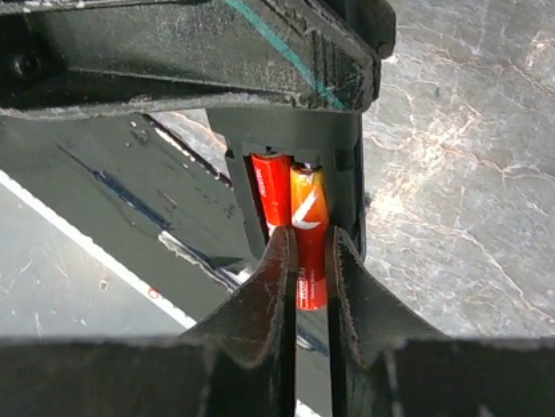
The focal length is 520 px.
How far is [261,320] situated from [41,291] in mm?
409

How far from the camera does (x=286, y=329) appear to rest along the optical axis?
0.096 meters

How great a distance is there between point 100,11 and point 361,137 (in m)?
0.065

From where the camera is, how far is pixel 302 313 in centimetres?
36.0

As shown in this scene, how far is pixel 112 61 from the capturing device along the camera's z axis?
112 mm

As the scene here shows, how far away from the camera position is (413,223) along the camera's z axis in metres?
0.300

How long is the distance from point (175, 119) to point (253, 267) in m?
0.110

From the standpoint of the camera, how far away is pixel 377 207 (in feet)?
0.994

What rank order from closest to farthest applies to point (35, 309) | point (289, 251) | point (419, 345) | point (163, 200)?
point (419, 345), point (289, 251), point (163, 200), point (35, 309)

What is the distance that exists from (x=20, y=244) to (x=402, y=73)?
32.7 centimetres

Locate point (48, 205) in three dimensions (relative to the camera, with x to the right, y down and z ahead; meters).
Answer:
(-0.167, -0.003, 0.394)

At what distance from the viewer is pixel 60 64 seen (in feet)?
0.382

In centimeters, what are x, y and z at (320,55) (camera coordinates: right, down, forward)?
(0.8, -2.9, 9.5)

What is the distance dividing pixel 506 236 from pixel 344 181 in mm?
188

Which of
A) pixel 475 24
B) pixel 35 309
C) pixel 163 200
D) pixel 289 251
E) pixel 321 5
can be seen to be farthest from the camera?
pixel 35 309

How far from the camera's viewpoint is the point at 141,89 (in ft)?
0.364

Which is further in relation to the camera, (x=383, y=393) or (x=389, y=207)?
(x=389, y=207)

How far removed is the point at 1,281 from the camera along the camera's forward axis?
457 millimetres

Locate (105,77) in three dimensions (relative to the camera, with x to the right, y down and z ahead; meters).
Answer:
(-0.037, -0.029, 0.115)

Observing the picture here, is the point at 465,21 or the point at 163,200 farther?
the point at 163,200

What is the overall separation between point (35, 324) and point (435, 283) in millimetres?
345

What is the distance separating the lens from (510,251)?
28.6 centimetres

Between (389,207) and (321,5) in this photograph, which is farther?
(389,207)
